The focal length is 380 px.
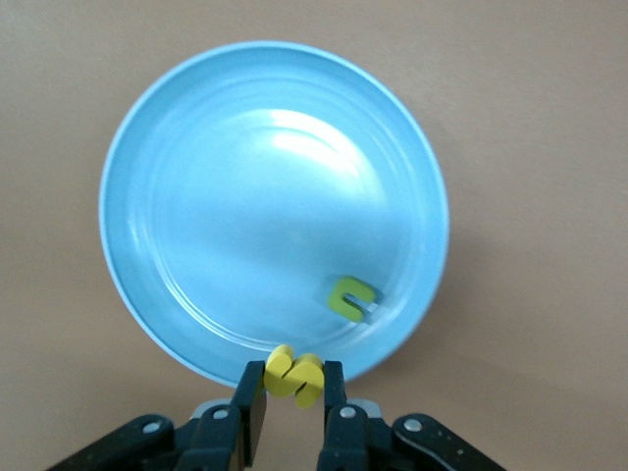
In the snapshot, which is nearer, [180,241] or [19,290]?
[180,241]

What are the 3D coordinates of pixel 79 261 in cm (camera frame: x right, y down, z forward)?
(-16.0, 1.5, 25.5)

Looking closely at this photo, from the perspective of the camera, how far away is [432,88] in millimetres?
212

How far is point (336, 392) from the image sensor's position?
0.441 ft

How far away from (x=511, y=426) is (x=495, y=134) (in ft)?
0.60

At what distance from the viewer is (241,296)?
24.0cm

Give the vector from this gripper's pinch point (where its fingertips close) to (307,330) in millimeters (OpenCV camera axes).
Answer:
(4, -6, 74)

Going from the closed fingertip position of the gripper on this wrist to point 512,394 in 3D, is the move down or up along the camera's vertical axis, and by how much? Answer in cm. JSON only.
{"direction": "down", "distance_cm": 3.6}

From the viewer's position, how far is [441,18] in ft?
0.67

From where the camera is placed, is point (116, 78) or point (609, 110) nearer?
point (609, 110)

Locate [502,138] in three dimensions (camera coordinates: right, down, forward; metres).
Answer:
(0.105, -0.057, 0.213)

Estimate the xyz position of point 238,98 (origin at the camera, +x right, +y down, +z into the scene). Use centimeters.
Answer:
(-4.4, -8.0, 21.6)

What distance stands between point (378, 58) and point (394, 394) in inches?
8.16

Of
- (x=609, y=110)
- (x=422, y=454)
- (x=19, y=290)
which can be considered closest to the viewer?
(x=422, y=454)

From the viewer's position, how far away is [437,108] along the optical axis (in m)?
0.21

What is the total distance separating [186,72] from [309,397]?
0.17 meters

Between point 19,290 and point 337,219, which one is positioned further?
point 19,290

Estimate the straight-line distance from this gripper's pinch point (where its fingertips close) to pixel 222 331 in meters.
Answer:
0.09

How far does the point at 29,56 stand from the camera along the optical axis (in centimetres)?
23.3

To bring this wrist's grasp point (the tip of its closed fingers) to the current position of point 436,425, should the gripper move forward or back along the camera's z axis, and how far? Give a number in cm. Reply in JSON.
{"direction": "back", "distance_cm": 5.4}

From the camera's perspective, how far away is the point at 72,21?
22.6cm

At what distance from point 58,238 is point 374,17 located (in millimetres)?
243

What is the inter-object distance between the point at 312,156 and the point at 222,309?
0.365ft

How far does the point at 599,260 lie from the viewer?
0.22 metres

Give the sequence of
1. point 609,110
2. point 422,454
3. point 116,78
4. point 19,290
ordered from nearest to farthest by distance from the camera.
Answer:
point 422,454 < point 609,110 < point 116,78 < point 19,290

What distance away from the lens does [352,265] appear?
0.23 m

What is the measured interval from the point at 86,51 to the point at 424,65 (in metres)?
0.20
